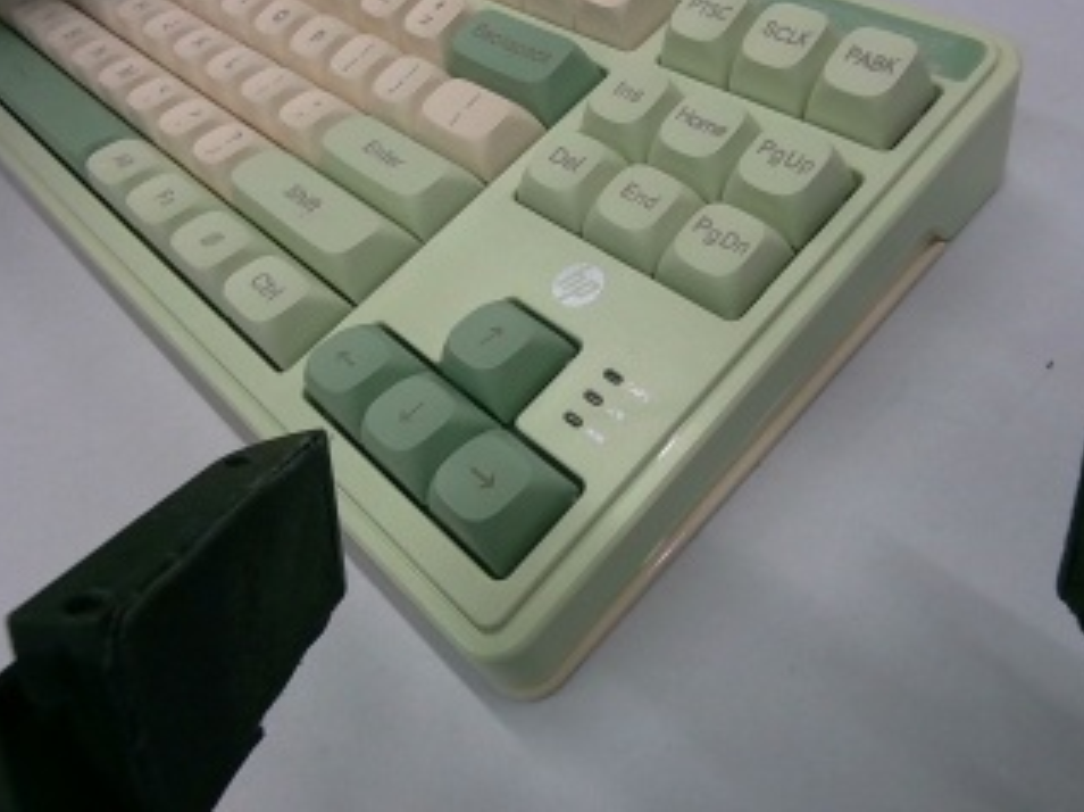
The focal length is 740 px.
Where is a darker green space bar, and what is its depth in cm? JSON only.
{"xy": [56, 107], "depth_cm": 19.6}
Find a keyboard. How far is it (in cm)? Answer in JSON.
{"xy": [513, 233], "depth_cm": 14.2}
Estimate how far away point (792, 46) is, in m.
0.144
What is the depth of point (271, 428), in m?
0.130
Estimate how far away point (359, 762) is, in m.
0.121
